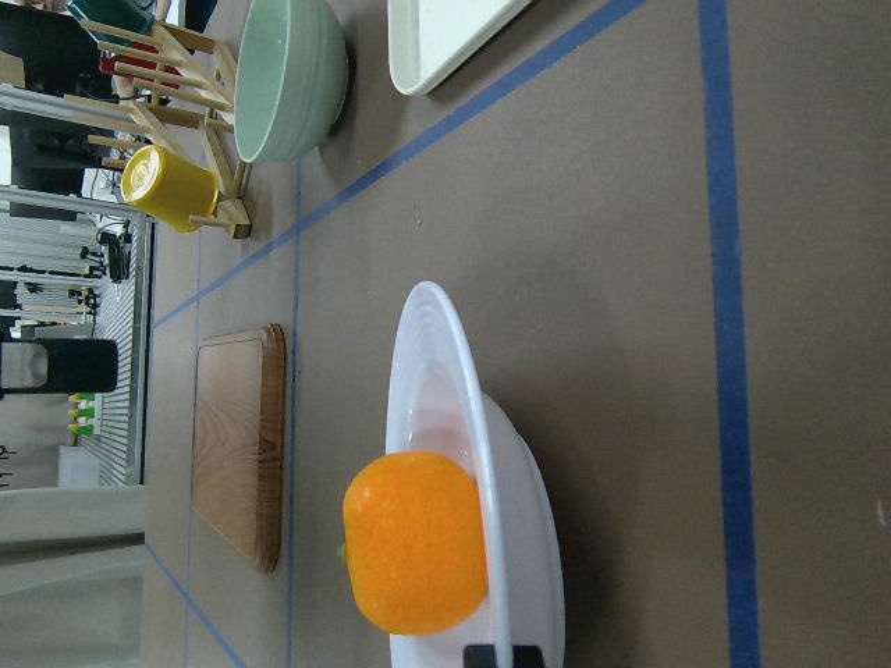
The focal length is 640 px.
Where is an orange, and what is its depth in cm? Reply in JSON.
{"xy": [412, 518], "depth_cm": 19.4}
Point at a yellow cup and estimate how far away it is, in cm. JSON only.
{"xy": [162, 184], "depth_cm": 63.8}
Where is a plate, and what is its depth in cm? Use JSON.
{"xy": [440, 411], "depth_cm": 26.9}
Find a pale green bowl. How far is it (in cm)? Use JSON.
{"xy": [293, 59], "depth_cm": 41.1}
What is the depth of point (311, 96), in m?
0.43
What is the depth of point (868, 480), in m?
0.16
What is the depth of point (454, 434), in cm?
25.6
